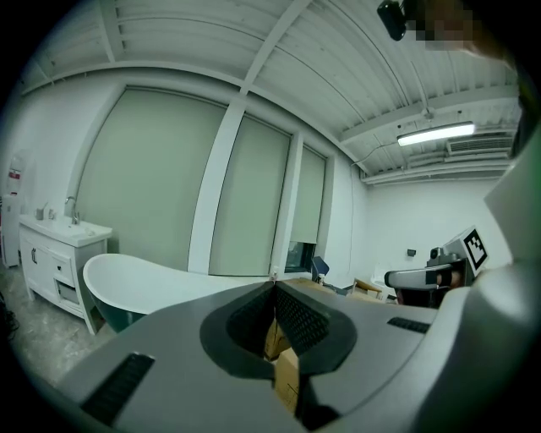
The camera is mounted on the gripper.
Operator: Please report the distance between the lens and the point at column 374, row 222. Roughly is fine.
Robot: 251 cm.
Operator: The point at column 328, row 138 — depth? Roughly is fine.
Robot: 183 cm.
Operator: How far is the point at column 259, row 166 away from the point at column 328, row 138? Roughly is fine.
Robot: 129 cm.
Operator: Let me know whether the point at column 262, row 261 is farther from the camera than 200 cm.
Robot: No.
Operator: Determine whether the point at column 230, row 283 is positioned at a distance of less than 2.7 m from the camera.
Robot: Yes.
